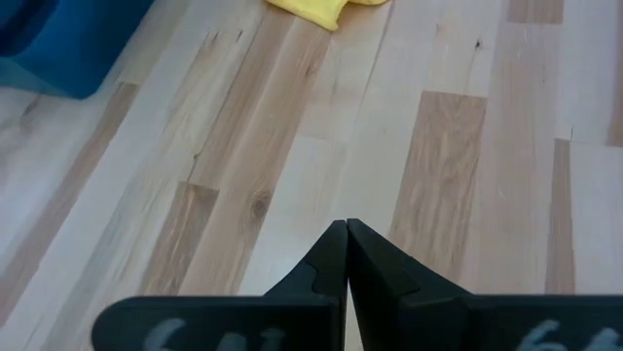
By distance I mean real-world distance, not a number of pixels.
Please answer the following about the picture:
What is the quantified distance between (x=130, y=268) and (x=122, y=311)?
0.779 feet

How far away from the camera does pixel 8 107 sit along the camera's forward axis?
34.3 cm

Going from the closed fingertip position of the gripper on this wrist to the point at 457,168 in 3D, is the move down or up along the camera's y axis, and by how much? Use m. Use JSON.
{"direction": "up", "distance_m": 0.026}

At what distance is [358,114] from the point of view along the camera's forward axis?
0.244 meters

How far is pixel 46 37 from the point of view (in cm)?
26.1

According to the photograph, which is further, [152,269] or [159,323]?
[152,269]

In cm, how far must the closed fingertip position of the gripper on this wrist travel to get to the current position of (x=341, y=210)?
10.9

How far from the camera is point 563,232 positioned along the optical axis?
184 millimetres

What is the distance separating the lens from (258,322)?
0.035 metres

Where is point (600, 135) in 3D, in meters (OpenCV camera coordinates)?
(0.184, -0.028, 0.200)

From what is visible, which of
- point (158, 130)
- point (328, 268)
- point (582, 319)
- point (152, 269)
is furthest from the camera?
point (158, 130)

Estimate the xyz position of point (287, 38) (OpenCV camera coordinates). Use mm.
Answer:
(-25, -130, 292)

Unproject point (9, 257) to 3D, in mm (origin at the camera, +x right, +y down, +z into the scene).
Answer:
(-257, 67, 263)

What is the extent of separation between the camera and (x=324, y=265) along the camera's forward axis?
0.071 m

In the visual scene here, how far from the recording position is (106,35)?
0.305m

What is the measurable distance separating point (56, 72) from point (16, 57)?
27mm

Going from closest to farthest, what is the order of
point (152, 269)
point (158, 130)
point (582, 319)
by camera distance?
point (582, 319) < point (152, 269) < point (158, 130)

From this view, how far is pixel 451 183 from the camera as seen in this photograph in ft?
0.686

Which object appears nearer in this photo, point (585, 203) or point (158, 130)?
point (585, 203)

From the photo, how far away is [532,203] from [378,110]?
4.72 inches

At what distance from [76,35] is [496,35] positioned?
1.181ft

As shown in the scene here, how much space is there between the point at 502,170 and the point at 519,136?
0.028 meters

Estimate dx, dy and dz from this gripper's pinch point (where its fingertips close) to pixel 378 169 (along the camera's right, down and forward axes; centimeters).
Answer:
(3.5, -2.6, 11.4)

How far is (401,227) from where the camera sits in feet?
0.672

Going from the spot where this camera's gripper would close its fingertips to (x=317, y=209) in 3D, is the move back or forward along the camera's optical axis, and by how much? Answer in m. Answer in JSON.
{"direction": "forward", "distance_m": 0.113}

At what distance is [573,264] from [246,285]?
198 mm

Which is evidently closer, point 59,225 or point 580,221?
point 580,221
